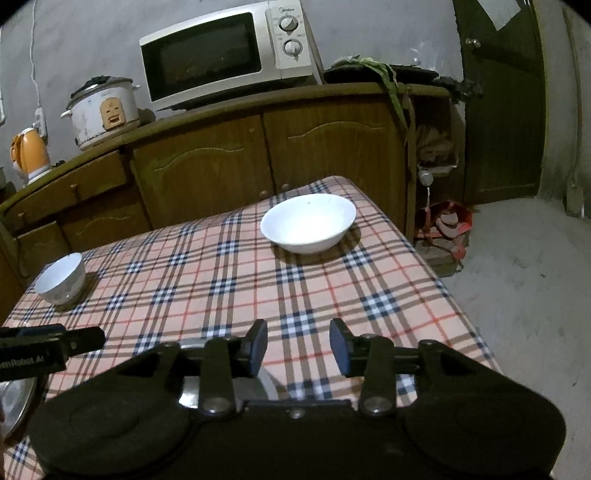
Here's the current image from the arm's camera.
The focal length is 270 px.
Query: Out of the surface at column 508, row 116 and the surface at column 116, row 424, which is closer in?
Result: surface at column 116, row 424
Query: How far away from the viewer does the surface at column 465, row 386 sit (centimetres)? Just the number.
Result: 5.6
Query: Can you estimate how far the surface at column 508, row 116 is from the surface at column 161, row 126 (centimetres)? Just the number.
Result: 171.9
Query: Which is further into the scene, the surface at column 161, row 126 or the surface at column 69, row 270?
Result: surface at column 161, row 126
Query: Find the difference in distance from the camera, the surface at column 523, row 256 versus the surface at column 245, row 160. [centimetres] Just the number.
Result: 30.0
